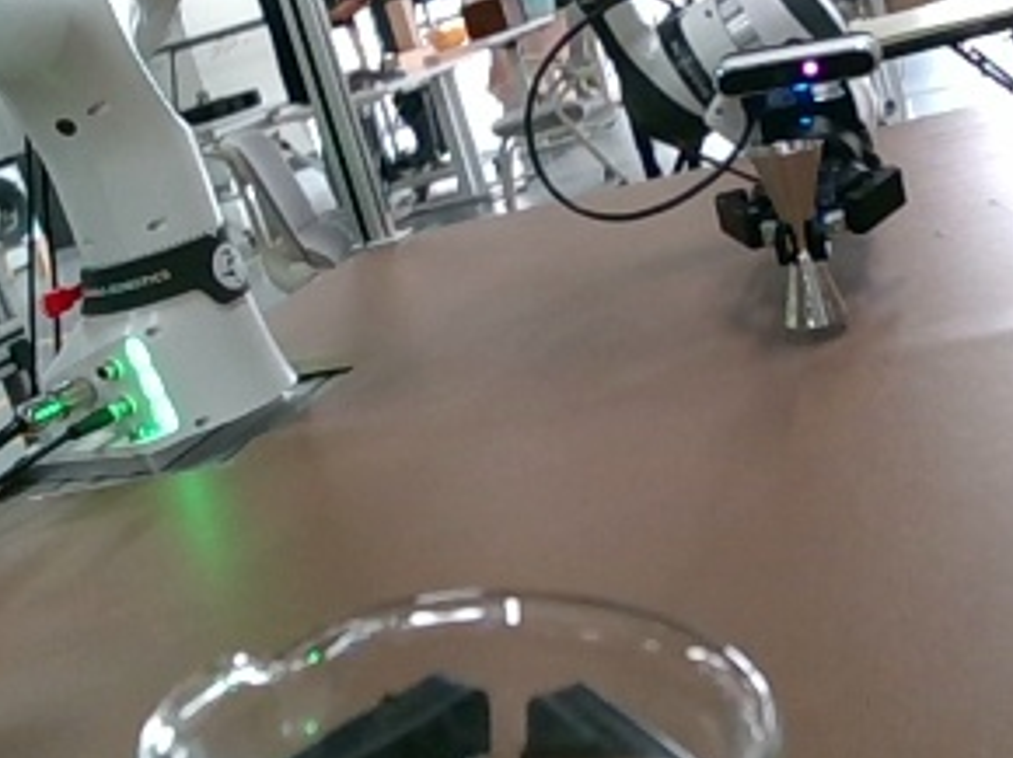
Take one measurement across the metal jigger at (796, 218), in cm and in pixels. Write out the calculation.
Actual size ~ 12.4 cm
Opposite edges: (785, 146), (814, 332)
Size in pixels = sqrt((814 - 785)**2 + (332 - 146)**2) = 188 px
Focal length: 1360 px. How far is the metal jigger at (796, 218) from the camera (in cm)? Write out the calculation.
Depth = focal length * actual size / size in pixels = 1360 * 12.4 / 188 = 89.7 cm
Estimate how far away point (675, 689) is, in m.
0.131
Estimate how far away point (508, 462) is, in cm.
80.6
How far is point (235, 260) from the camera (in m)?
1.051
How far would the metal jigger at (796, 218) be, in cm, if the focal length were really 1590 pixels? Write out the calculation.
Depth = focal length * actual size / size in pixels = 1590 * 12.4 / 188 = 104.9 cm
